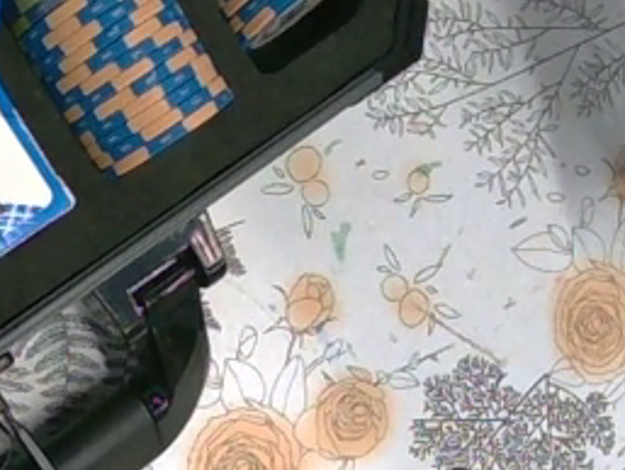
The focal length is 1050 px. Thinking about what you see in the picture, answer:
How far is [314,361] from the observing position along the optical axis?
0.337 m

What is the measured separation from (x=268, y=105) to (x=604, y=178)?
170mm

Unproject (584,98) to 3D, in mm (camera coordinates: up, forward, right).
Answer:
(47, 401, 94)

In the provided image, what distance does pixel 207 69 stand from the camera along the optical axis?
0.837 ft

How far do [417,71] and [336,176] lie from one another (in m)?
0.048

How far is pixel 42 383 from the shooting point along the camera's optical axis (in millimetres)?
290

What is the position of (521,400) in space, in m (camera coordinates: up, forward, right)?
(-0.058, 0.376, 0.071)

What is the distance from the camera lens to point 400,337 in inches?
13.93

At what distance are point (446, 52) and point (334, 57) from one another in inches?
3.67

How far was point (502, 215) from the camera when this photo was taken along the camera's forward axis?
37.9 cm

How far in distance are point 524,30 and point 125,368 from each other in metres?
0.188

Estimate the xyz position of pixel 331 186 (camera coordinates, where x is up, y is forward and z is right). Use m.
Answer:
(0.015, 0.347, 0.005)

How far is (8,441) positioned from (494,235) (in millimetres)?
189

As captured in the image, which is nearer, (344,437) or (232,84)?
(232,84)

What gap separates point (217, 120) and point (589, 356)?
7.41 inches

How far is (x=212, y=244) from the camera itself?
0.276 meters

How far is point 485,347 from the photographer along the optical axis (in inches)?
14.58

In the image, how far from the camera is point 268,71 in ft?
0.918

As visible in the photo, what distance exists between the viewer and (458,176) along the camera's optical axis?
0.371m
